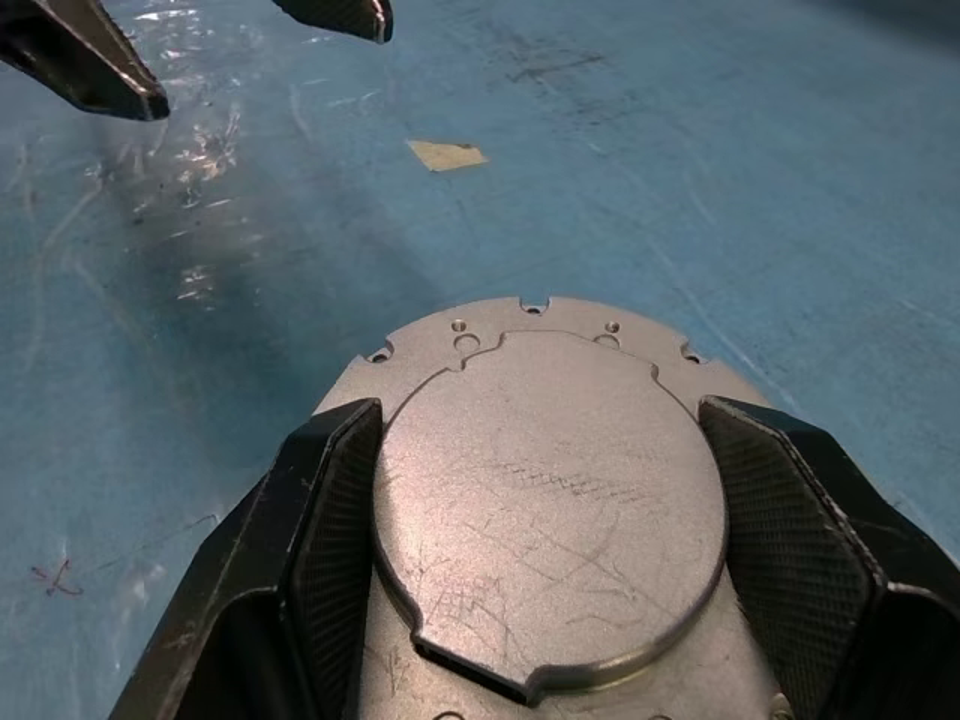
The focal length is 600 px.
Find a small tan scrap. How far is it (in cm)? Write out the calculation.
Pixel: (446, 155)
Edges: (416, 155), (486, 161)
Apparent size = sqrt((486 - 416)^2 + (161 - 155)^2) = 70 px
Real size: about 2.9 cm
Distance = focal length * real size / apparent size = 600 * 2.9 / 70 = 24.9 cm
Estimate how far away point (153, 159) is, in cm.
23.3
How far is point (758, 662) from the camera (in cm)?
7.7
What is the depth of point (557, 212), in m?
0.215
